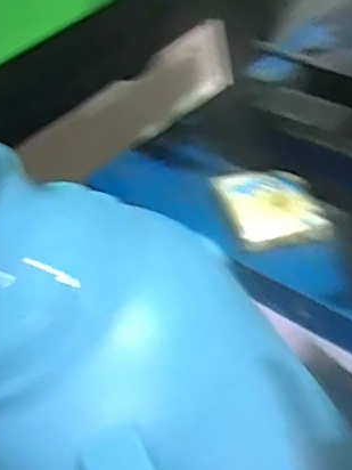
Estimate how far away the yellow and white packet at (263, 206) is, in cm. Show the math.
Edge pixels: (209, 179), (333, 236)
Actual span ≈ 14.0 cm
Span in pixels = √((333 − 209)² + (236 − 179)²) = 136 px
Focal length ≈ 650 px
Distance from the camera = focal length × actual span ÷ span in pixels = 650 × 14.0 ÷ 136 = 66.9 cm
